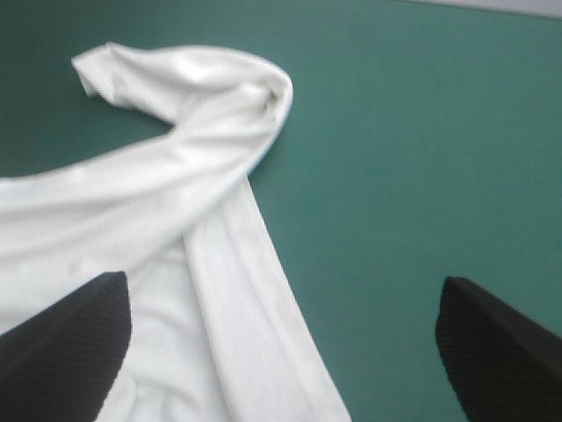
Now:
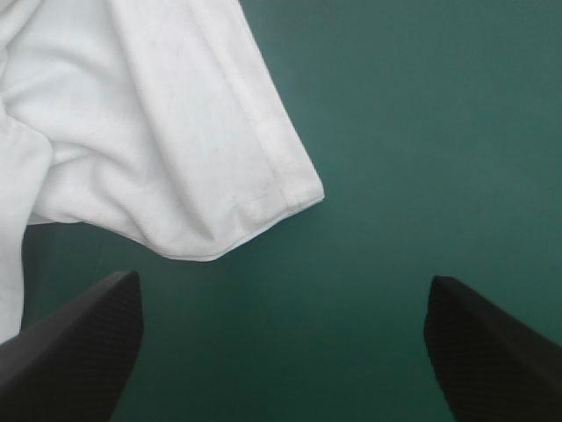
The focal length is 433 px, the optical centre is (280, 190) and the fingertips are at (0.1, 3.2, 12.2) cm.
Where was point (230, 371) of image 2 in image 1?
out of view
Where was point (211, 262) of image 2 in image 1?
out of view
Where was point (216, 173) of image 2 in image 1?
[265, 408]
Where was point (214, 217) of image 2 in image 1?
out of view
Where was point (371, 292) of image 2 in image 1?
out of view
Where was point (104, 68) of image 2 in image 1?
[183, 324]
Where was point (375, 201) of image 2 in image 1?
out of view
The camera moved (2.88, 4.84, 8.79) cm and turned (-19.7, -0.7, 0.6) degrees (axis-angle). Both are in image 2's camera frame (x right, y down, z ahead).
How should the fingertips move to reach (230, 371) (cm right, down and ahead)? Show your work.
Same point in image 1: out of view, so can't triangulate
Depth by eye: about 25.7 cm
Right of the camera: about -2.9 cm
Down from the camera: about 10.6 cm
Offset = (right, down, depth) - fingertips = (-2.9, 10.6, 25.7) - (0.1, 3.2, 12.2) = (-3.0, 7.4, 13.5) cm
Between the fingers? no
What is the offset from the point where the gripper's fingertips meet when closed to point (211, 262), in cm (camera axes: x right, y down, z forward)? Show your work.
Same point in image 1: out of view, so can't triangulate
Depth by eye: about 24.7 cm
Right of the camera = (x - centre x) * depth / focal length = (211 - 280) * 24.7 / 433 = -3.9 cm
Down from the camera = (y - centre y) * depth / focal length = (262 - 190) * 24.7 / 433 = 4.1 cm
Offset = (right, down, depth) - fingertips = (-3.9, 4.1, 24.7) - (0.1, 3.2, 12.2) = (-4.0, 0.9, 12.5) cm
Between the fingers? no
